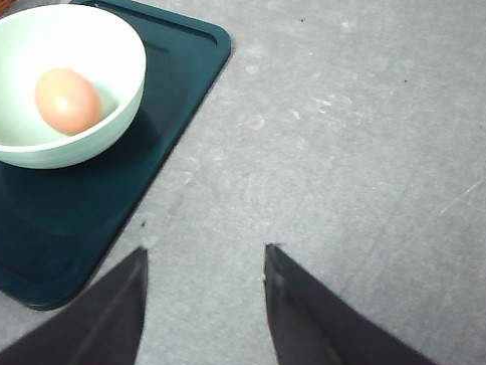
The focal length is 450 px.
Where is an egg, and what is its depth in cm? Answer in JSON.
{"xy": [67, 100], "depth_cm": 31.5}
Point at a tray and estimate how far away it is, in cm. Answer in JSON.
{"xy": [31, 232], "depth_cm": 29.7}
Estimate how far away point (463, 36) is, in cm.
39.5
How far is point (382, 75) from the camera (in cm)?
37.2
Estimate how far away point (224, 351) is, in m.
0.257
